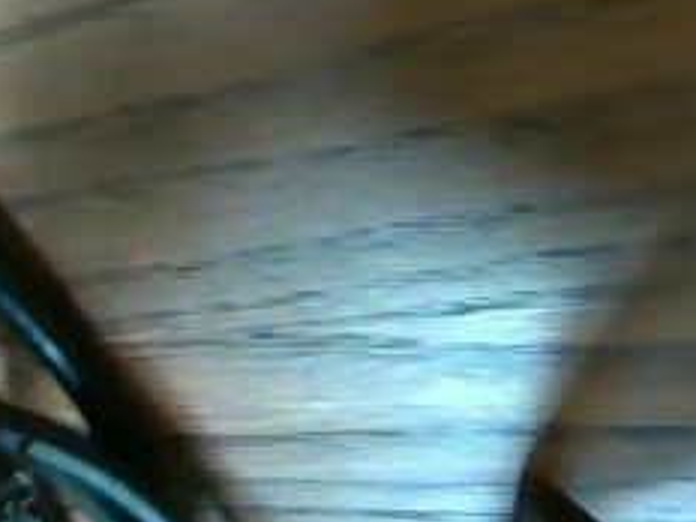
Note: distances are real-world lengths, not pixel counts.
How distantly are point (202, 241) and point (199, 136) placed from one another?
11mm

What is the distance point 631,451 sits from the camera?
94mm

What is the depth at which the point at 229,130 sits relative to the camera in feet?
0.267

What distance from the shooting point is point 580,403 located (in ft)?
0.302

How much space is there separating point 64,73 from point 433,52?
1.24 inches

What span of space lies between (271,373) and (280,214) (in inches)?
0.72

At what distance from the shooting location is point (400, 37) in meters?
0.075

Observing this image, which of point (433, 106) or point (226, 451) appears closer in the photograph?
point (433, 106)

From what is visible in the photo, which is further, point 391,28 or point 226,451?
point 226,451

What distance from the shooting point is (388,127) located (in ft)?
0.260

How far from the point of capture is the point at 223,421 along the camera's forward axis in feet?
0.330

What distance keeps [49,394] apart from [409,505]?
3.9 centimetres

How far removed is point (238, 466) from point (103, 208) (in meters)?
0.032

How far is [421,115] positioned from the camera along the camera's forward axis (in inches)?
3.08

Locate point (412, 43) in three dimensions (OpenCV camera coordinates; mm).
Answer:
(5, -17, 75)

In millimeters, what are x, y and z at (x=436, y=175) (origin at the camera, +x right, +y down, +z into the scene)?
(7, -7, 81)

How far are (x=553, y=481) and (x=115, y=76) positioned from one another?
0.056 meters

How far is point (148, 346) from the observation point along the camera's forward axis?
3.80 inches

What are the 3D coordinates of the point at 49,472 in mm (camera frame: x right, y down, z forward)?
(-32, 22, 102)

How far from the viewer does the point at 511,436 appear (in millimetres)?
95
